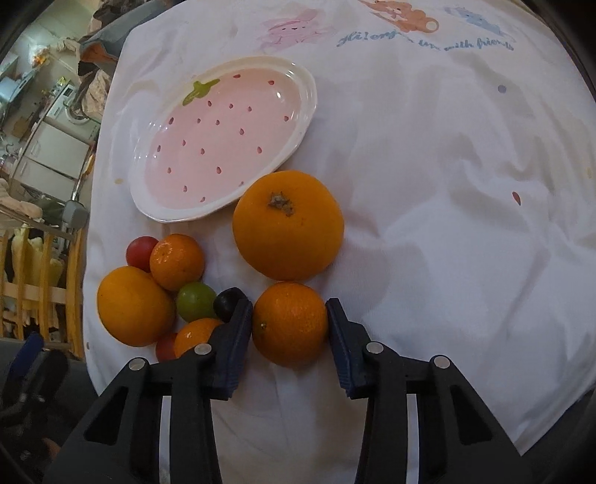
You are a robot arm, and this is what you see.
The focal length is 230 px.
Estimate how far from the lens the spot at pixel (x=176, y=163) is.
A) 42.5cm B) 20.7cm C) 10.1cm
B) 20.7cm
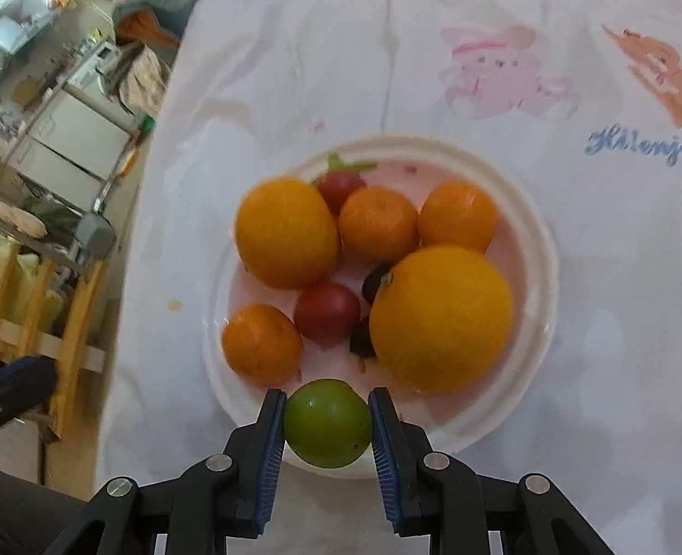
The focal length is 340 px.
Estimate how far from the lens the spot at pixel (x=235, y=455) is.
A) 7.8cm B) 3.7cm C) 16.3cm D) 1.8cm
A) 7.8cm
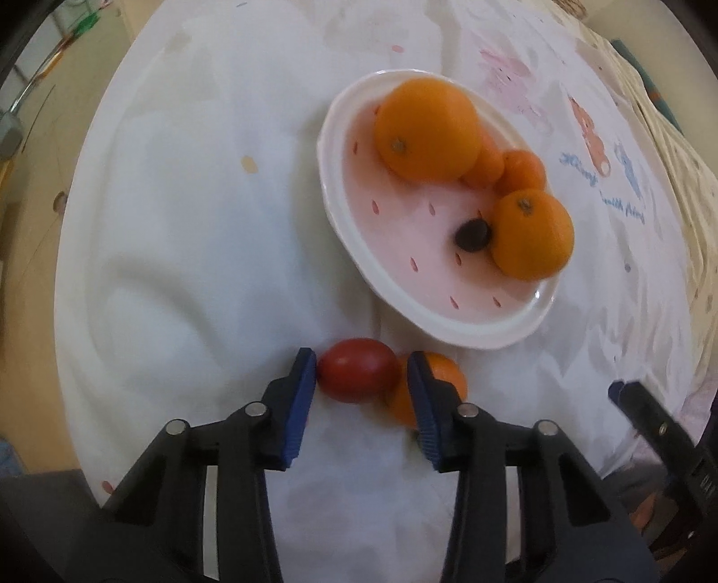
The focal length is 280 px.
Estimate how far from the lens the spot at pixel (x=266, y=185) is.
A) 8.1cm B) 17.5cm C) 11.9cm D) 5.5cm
C) 11.9cm
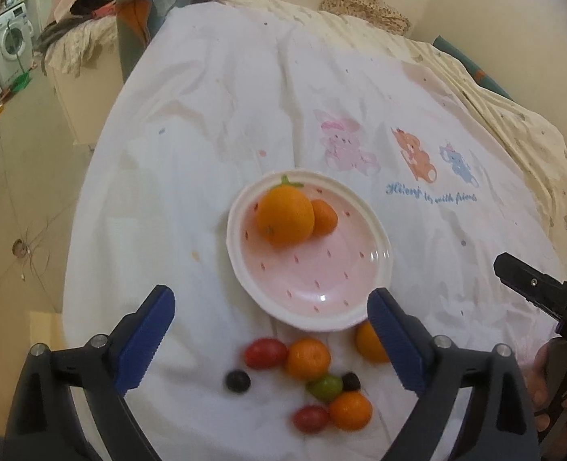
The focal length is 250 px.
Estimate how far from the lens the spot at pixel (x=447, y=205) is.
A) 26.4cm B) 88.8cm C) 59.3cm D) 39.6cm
D) 39.6cm
